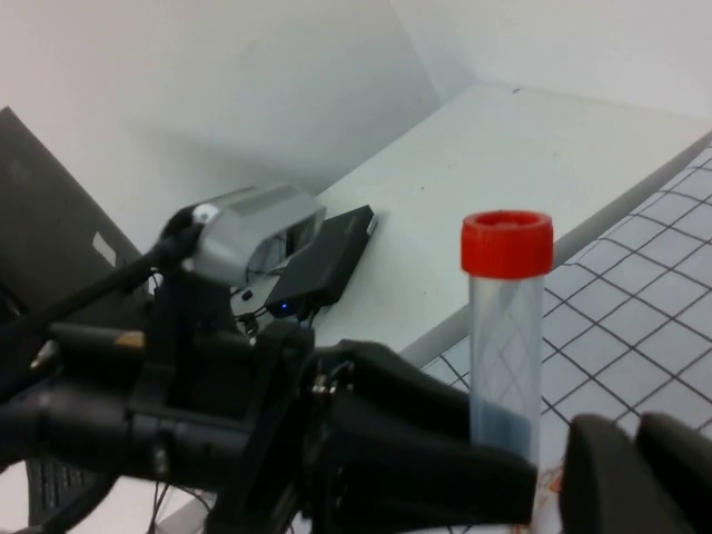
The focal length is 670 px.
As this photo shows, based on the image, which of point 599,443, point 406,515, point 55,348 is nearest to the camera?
point 599,443

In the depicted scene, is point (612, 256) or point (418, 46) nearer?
point (612, 256)

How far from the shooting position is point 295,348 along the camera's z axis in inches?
9.58

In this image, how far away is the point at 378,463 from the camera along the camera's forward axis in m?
0.220

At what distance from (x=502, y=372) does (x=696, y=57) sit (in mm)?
591

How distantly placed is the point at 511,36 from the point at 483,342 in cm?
86.4

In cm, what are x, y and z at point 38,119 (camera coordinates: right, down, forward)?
(-54.4, -27.4, 119.3)

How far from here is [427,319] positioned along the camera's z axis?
0.732 metres

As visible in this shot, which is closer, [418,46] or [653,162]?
[653,162]

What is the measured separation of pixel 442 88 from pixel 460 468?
1210 mm

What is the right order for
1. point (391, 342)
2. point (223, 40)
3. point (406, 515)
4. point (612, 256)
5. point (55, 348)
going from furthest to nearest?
point (223, 40)
point (391, 342)
point (612, 256)
point (55, 348)
point (406, 515)

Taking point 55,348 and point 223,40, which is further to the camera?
point 223,40

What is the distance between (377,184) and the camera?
1.133 m

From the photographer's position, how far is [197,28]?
119.0 cm

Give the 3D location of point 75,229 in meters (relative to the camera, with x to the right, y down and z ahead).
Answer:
(-0.357, -0.059, 0.887)

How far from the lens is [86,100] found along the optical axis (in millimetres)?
1198

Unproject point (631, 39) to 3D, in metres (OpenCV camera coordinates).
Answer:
(0.308, -0.256, 0.735)

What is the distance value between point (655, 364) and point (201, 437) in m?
0.392

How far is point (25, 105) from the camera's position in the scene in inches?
46.38

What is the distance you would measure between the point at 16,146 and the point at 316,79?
0.561 meters

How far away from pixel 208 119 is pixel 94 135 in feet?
0.674

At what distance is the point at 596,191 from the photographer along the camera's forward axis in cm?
74.5

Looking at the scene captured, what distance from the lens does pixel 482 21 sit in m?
1.024
